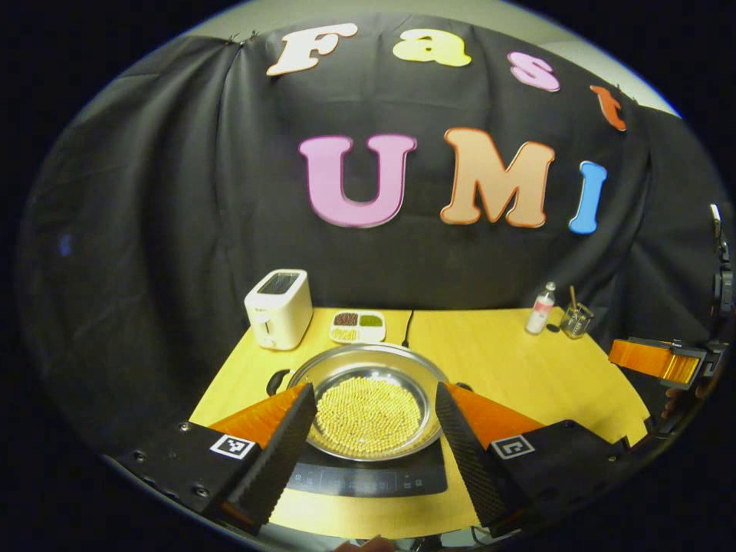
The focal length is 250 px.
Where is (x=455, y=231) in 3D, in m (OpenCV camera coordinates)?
(0.246, -0.144, 0.647)

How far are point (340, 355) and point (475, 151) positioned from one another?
0.644m

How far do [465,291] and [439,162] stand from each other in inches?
17.96

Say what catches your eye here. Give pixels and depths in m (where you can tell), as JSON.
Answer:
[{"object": "steel pot", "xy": [368, 383], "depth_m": 0.442}, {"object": "black induction cooktop", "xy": [364, 479]}, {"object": "small bottle", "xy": [541, 308], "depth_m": 0.595}, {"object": "yellow table", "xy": [537, 376], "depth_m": 0.483}, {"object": "glass cup", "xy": [576, 320]}, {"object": "white toaster", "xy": [277, 308], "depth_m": 0.543}]

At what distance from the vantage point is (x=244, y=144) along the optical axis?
22.03 inches

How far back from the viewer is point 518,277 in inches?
27.86

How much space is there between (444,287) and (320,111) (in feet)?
2.298

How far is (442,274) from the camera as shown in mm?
720

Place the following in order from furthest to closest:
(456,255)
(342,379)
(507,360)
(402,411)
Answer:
(456,255), (507,360), (342,379), (402,411)

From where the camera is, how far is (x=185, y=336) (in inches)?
24.50

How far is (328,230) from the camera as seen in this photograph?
2.214 feet

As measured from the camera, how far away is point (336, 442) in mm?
303

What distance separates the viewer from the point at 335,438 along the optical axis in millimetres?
314

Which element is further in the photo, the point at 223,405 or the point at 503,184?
the point at 503,184

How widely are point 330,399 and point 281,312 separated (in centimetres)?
25.6

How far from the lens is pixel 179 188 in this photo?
50.8cm

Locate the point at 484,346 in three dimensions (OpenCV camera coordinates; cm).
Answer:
(33.2, 22.9, 61.4)
